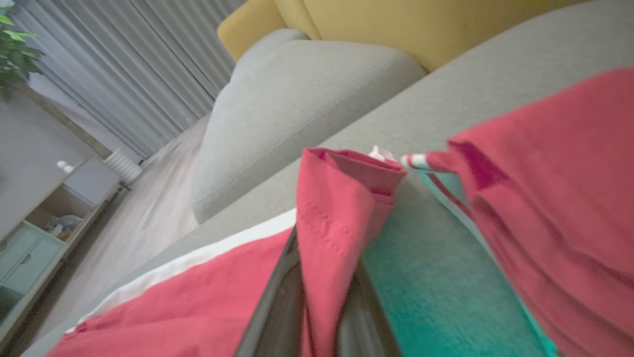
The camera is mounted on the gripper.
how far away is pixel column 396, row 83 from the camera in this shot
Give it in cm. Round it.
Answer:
45 cm
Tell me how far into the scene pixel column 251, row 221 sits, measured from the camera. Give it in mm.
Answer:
241 mm
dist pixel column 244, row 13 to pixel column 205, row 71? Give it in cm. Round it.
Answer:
115 cm
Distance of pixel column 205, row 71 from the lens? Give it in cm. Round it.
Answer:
304 cm
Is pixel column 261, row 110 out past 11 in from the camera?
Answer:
Yes
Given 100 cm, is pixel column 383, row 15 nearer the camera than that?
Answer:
Yes
